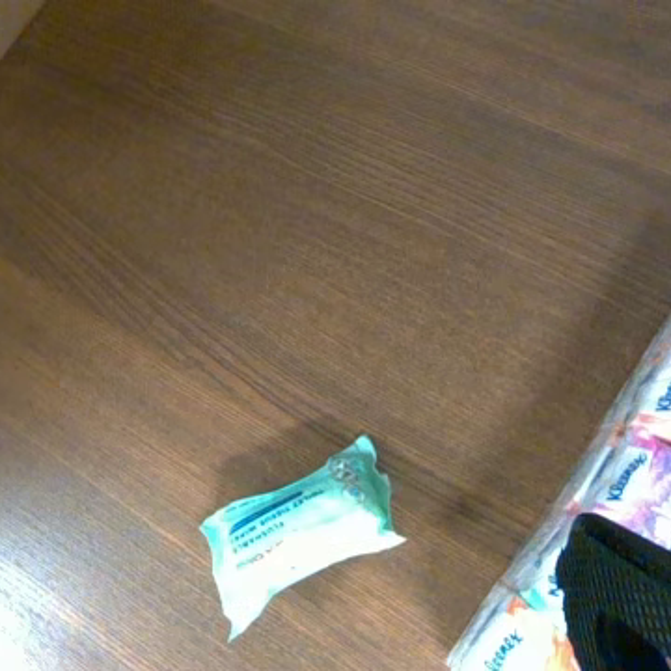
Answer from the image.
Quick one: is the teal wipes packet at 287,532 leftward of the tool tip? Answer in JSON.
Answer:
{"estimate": false}
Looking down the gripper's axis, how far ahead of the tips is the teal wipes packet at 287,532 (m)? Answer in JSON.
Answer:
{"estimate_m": 0.185}
